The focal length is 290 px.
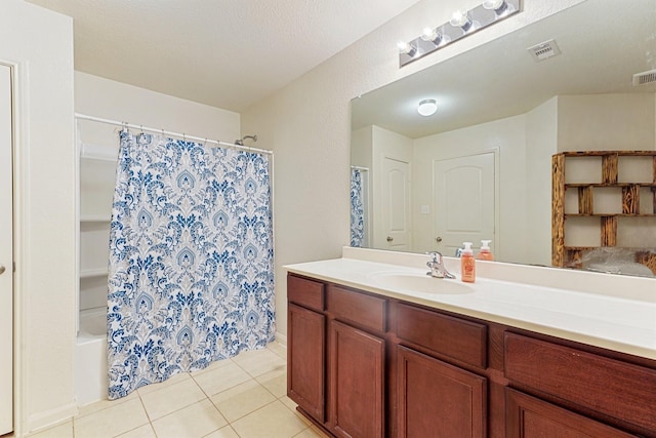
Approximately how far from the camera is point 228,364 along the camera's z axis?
2289 millimetres

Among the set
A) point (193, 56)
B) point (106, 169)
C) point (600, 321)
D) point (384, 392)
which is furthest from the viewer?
point (106, 169)

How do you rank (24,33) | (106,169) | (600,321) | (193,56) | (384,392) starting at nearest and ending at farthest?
(600,321) → (384,392) → (24,33) → (193,56) → (106,169)

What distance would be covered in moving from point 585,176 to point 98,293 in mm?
3395

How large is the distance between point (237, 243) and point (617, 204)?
2312 mm

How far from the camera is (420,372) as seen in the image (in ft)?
3.46

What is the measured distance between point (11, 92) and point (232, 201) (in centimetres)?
135

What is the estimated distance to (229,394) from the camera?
1.90 metres

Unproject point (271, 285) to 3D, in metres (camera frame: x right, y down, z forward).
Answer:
(-0.52, 0.61, 2.68)

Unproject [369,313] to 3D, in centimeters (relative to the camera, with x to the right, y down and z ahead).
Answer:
(18, 40, 124)

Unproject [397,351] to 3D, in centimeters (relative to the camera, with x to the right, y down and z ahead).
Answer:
(27, 51, 114)

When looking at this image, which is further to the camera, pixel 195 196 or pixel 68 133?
pixel 195 196

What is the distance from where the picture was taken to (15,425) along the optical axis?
1.54m

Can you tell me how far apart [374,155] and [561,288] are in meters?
1.20

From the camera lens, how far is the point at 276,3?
1622 mm

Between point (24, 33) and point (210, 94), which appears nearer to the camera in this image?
point (24, 33)

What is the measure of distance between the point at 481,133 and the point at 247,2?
4.71 feet

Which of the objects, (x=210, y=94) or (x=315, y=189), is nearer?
(x=315, y=189)

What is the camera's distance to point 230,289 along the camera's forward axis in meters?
2.42

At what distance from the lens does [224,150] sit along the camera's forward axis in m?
2.38

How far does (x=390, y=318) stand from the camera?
1.17 m

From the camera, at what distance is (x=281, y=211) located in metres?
2.69

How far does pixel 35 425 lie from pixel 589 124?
3.00 metres
